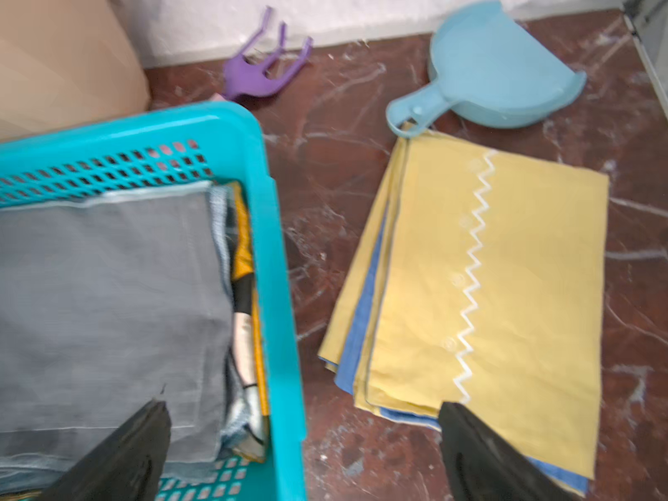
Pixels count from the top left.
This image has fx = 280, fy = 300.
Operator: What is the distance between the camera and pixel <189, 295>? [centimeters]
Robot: 22.0
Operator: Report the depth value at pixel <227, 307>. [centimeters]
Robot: 21.9
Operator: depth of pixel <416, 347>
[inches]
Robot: 9.6
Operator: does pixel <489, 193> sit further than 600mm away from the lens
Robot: No
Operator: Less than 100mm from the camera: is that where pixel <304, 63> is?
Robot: No
